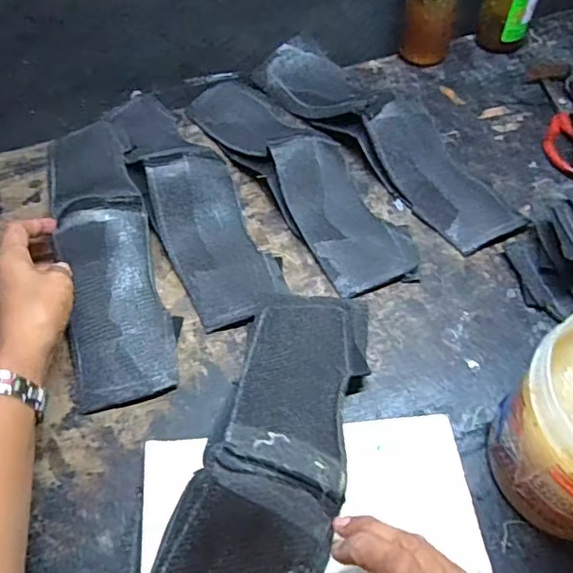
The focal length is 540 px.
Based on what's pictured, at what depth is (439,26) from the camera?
641mm

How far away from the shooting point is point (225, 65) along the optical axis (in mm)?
663

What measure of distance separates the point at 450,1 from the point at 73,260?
1.676 feet

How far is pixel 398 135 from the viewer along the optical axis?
55.5 cm

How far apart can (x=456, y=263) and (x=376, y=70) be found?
1.007ft

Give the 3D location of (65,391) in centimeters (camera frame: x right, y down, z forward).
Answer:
(-18.0, 8.6, 43.6)

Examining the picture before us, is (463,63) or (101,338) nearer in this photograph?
(101,338)

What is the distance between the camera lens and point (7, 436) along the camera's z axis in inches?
12.60

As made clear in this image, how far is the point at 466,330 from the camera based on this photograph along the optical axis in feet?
1.523

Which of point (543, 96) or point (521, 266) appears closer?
point (521, 266)

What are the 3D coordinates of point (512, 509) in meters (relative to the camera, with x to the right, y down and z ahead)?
(0.160, 0.157, 0.379)

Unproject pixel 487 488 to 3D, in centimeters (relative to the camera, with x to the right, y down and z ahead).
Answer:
(14.5, 14.6, 38.8)

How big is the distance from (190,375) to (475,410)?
0.754 feet

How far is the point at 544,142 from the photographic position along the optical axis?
597mm

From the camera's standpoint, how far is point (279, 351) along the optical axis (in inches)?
16.34

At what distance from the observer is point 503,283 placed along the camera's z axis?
1.615 ft

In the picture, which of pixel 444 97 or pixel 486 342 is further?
pixel 444 97

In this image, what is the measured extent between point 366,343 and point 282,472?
0.168 m

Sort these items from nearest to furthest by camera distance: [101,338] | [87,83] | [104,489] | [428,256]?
1. [104,489]
2. [101,338]
3. [428,256]
4. [87,83]

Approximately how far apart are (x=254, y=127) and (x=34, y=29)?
250 mm

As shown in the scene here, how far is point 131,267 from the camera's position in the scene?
479 millimetres

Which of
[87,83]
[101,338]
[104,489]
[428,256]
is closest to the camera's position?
[104,489]

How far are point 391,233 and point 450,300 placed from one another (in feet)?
0.278
